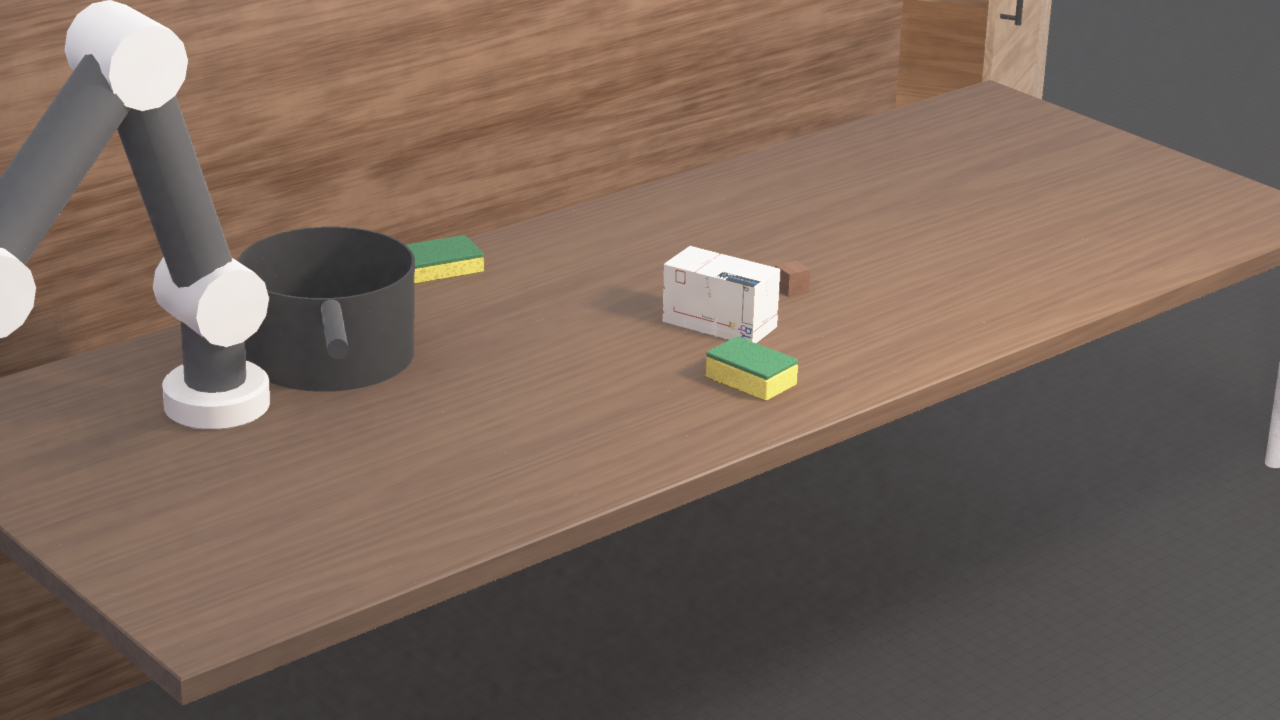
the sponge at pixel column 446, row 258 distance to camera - 3.14 m
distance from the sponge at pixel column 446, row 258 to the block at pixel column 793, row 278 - 0.42 m
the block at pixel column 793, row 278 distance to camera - 3.11 m
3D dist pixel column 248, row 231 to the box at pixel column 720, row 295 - 0.67 m
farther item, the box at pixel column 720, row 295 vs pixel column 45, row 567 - The box at pixel column 720, row 295
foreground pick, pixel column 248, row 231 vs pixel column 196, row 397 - Pixel column 196, row 397
